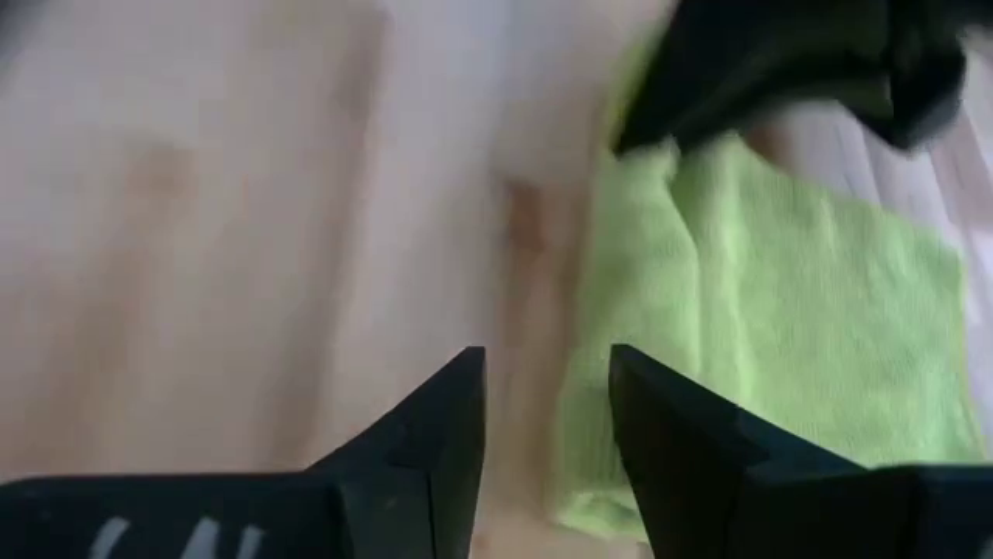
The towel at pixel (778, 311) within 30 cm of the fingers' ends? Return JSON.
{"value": true}
